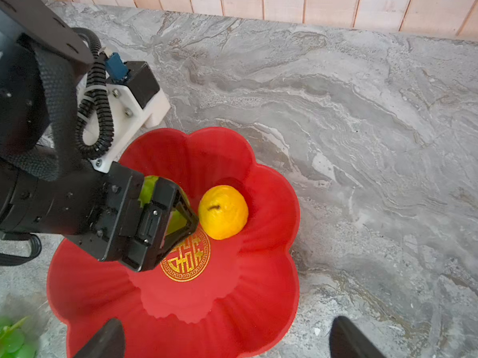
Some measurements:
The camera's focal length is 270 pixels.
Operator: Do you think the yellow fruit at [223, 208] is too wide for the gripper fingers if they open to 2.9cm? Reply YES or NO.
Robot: YES
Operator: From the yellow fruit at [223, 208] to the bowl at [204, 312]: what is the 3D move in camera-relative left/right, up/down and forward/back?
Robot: left 1.9cm, down 10.0cm, forward 1.0cm
